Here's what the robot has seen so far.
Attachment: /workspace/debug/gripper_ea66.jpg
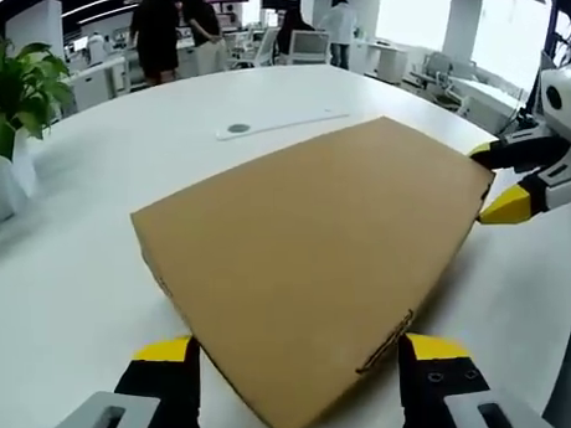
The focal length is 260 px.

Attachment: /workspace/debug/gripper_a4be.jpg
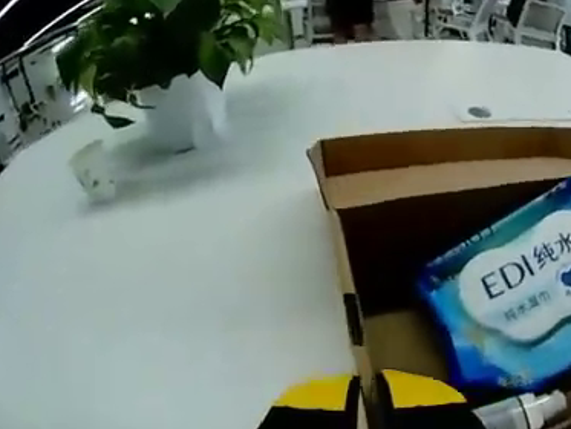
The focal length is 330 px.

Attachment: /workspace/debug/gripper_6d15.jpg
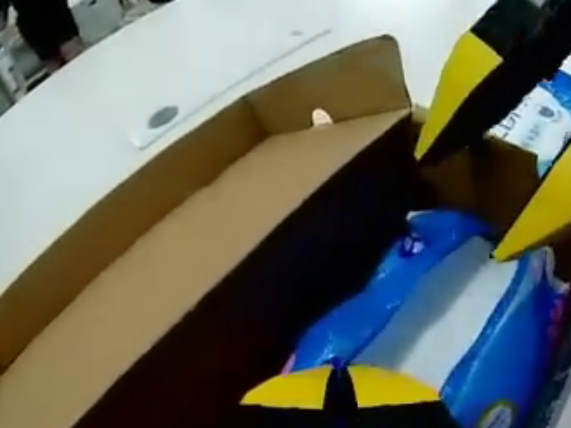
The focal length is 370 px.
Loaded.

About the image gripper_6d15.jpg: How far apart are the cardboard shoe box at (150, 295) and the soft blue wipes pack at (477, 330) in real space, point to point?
approx. 13.1 cm
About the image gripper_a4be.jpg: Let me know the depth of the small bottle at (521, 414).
approx. 12.3 cm
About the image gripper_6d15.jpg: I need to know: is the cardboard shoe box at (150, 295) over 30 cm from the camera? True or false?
false
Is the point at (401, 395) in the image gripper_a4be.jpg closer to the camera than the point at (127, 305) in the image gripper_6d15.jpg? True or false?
true
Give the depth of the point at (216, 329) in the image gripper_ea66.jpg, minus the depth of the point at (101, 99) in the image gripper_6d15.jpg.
-39.4 cm
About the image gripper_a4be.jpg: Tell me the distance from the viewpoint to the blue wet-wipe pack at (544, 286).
approx. 14.6 cm
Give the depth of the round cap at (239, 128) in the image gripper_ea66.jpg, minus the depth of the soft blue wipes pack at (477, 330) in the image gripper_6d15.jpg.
35.4 cm
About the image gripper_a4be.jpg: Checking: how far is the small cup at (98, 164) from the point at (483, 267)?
approx. 52.4 cm
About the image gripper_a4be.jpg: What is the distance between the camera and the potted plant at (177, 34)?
approx. 36.5 cm
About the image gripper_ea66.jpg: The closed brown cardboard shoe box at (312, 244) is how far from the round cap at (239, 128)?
approx. 39.2 cm
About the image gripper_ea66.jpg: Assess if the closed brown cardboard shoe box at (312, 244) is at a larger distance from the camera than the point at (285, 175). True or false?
false
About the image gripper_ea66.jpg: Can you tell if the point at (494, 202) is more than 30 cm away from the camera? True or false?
false
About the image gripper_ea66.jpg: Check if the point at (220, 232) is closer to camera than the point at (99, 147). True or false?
true
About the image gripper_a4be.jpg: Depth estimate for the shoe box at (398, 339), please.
approx. 21.3 cm
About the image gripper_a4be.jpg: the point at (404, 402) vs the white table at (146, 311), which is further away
the white table at (146, 311)
